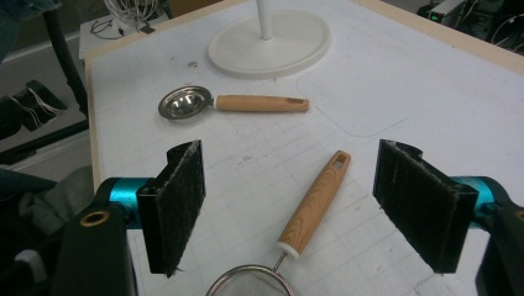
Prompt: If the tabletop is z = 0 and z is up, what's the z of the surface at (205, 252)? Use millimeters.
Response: 0 millimeters

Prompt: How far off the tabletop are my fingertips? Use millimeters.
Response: 144 millimeters

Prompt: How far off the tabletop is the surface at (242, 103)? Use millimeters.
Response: 18 millimeters

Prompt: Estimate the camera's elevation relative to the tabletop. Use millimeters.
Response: 233 millimeters

